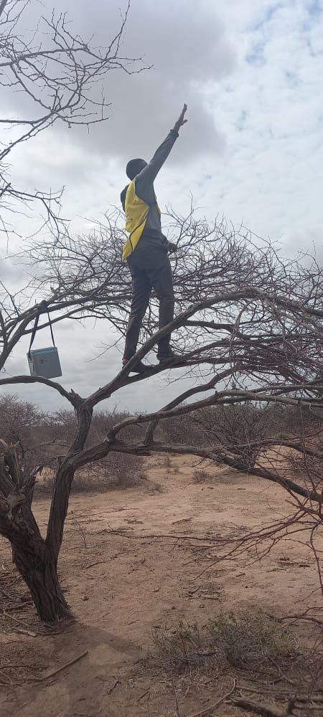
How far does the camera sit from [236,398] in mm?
3748

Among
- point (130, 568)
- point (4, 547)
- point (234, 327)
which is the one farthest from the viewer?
point (4, 547)

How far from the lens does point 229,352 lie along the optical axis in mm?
3055

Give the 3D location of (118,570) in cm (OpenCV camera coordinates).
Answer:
(-54, 264, 660)

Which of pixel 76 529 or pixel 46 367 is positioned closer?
pixel 46 367

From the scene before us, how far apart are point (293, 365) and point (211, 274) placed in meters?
1.76

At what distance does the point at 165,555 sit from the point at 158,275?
4.62m

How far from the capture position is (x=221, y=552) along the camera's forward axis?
7.15 m

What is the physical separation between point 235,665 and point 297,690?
0.61 m

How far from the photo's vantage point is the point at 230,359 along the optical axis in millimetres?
2986

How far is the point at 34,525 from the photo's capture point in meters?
4.56

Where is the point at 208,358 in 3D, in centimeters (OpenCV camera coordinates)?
(33, 0, 374)

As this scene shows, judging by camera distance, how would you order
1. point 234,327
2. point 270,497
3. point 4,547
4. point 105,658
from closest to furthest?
point 234,327 < point 105,658 < point 4,547 < point 270,497

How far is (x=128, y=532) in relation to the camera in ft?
28.3

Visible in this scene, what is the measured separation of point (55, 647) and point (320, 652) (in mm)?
2105

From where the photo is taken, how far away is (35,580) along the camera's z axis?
4.59 m

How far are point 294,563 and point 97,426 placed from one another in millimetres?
17831

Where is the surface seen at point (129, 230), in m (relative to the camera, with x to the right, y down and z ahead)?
(-0.24, -0.98, 4.05)

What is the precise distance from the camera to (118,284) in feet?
16.4

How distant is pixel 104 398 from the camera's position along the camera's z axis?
14.5 ft

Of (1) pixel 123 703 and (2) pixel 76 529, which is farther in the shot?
(2) pixel 76 529

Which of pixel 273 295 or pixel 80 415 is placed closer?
pixel 273 295

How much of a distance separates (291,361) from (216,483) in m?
11.6
